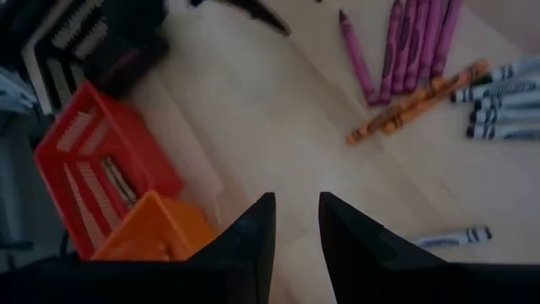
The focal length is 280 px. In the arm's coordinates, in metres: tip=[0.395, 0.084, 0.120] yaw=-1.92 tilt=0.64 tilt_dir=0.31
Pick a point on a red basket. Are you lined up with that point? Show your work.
Red basket: pixel (98, 131)
Spot straight below the gripper: (349, 195)
Error right in the image ≈ -0.283 m
Error up in the image ≈ 0.072 m
Image right, in the arm's axes = (cos(yaw), sin(yaw)) = (cos(-1.92), sin(-1.92)) = (-0.342, -0.940)
Image up, in the arm's axes = (-sin(yaw), cos(yaw)) = (0.940, -0.342)
Move = error right × image right + error up × image up = -0.283 × (-0.342, -0.940) + 0.072 × (0.940, -0.342) = (0.164, 0.241) m
Target = tip + move = (0.395, 0.084) + (0.164, 0.241) = (0.559, 0.325) m
Distance to move = √(0.164² + 0.241²) = 0.292 m
Lined up (within 0.02 m)? 0.292 ≥ 0.02, so no
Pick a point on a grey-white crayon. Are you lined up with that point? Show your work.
Grey-white crayon: pixel (477, 235)
Spot straight below the gripper: (349, 195)
Error right in the image ≈ 0.084 m
Error up in the image ≈ -0.027 m
Image right, in the arm's axes = (cos(yaw), sin(yaw)) = (cos(-1.92), sin(-1.92)) = (-0.342, -0.940)
Image up, in the arm's axes = (-sin(yaw), cos(yaw)) = (0.940, -0.342)
Move = error right × image right + error up × image up = 0.084 × (-0.342, -0.940) + (-0.027) × (0.940, -0.342) = (-0.054, -0.070) m
Target = tip + move = (0.395, 0.084) + (-0.054, -0.070) = (0.341, 0.014) m
Distance to move = √((-0.054)² + (-0.070)²) = 0.088 m
Lined up (within 0.02 m)? 0.088 ≥ 0.02, so no
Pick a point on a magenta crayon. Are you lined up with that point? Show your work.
Magenta crayon: pixel (445, 30)
Spot straight below the gripper: (349, 195)
Error right in the image ≈ 0.075 m
Error up in the image ≈ 0.123 m
Image right, in the arm's axes = (cos(yaw), sin(yaw)) = (cos(-1.92), sin(-1.92)) = (-0.342, -0.940)
Image up, in the arm's axes = (-sin(yaw), cos(yaw)) = (0.940, -0.342)
Move = error right × image right + error up × image up = 0.075 × (-0.342, -0.940) + 0.123 × (0.940, -0.342) = (0.090, -0.113) m
Target = tip + move = (0.395, 0.084) + (0.090, -0.113) = (0.485, -0.029) m
Distance to move = √(0.090² + (-0.113)²) = 0.144 m
Lined up (within 0.02 m)? 0.144 ≥ 0.02, so no
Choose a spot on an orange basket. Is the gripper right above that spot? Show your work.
Orange basket: pixel (162, 233)
Spot straight below the gripper: (349, 195)
Error right in the image ≈ -0.186 m
Error up in the image ≈ -0.041 m
Image right, in the arm's axes = (cos(yaw), sin(yaw)) = (cos(-1.92), sin(-1.92)) = (-0.342, -0.940)
Image up, in the arm's axes = (-sin(yaw), cos(yaw)) = (0.940, -0.342)
Move = error right × image right + error up × image up = -0.186 × (-0.342, -0.940) + (-0.041) × (0.940, -0.342) = (0.025, 0.189) m
Target = tip + move = (0.395, 0.084) + (0.025, 0.189) = (0.420, 0.273) m
Distance to move = √(0.025² + 0.189²) = 0.191 m
Lined up (within 0.02 m)? 0.191 ≥ 0.02, so no
